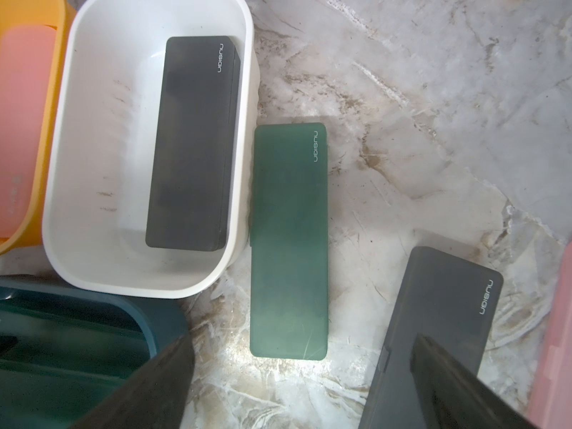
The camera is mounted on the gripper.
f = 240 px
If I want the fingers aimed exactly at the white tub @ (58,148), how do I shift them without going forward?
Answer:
left by 20.5 cm; up by 4.3 cm
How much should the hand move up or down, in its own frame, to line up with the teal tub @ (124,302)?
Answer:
down by 5.0 cm
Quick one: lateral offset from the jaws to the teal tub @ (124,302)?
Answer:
left by 13.6 cm
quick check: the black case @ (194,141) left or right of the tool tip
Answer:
left
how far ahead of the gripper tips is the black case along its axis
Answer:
around 16.9 cm
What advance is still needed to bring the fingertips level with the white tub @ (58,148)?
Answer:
around 13.6 cm
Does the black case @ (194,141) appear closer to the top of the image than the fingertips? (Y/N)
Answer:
Y
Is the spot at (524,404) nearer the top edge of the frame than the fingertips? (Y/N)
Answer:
N
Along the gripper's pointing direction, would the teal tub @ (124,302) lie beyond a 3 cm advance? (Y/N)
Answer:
Y
